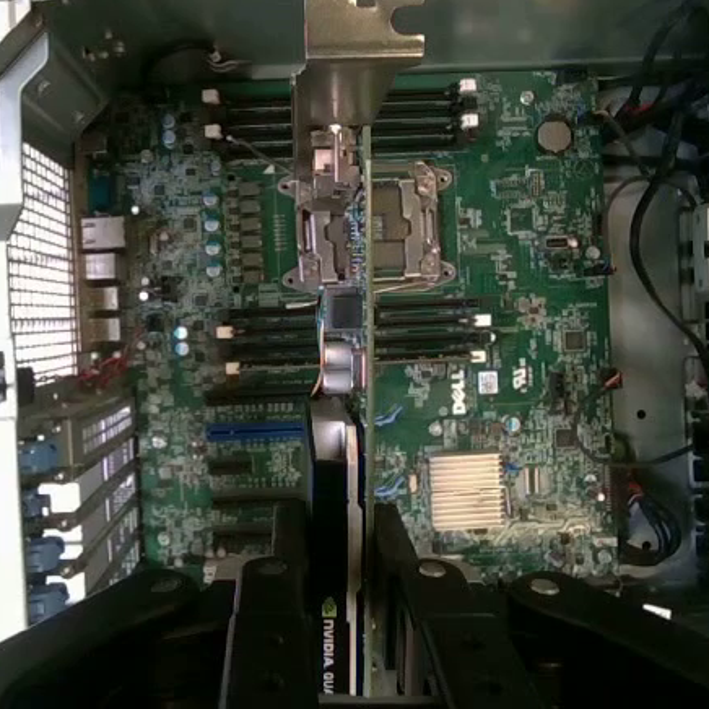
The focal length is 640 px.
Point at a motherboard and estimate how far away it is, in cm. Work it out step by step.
Location: (488, 339)
Edges: (120, 341), (606, 322)
Apparent size = √((606 - 120)² + (341 - 322)²) = 486 px
Real size ≈ 28.7 cm
Distance from the camera = focal length × real size / apparent size = 640 × 28.7 / 486 = 37.8 cm
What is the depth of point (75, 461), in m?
0.278
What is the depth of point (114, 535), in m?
0.333
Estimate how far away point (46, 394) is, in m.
0.293
